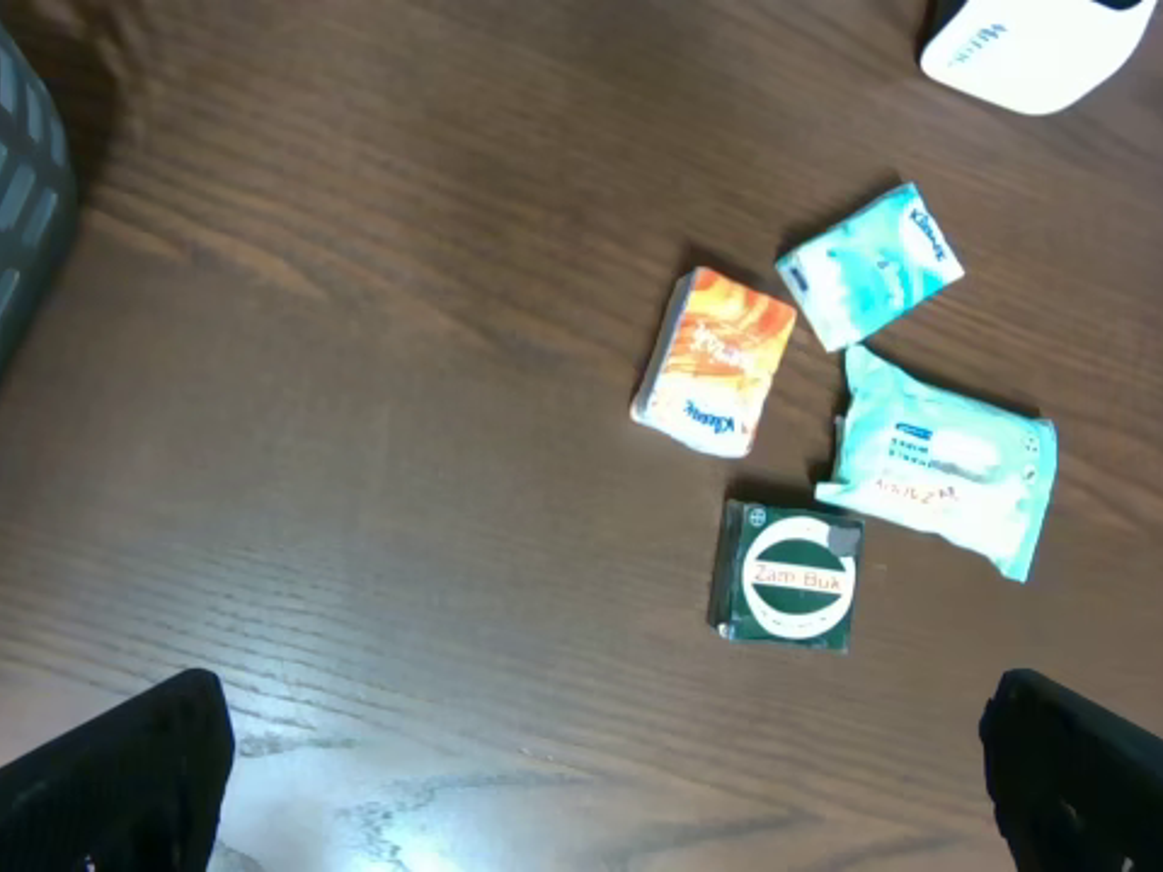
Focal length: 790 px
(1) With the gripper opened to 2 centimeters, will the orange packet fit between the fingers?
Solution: No.
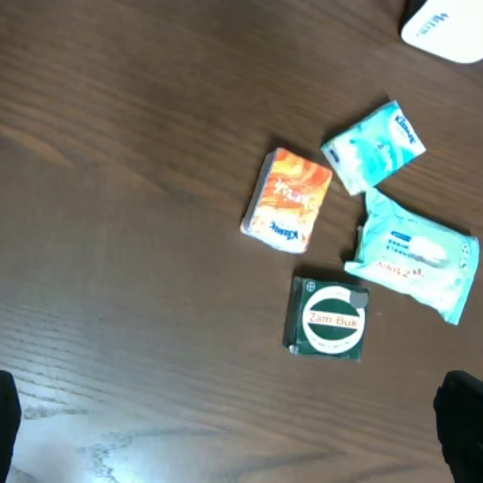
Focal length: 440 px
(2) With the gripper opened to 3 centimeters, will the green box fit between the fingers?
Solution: No.
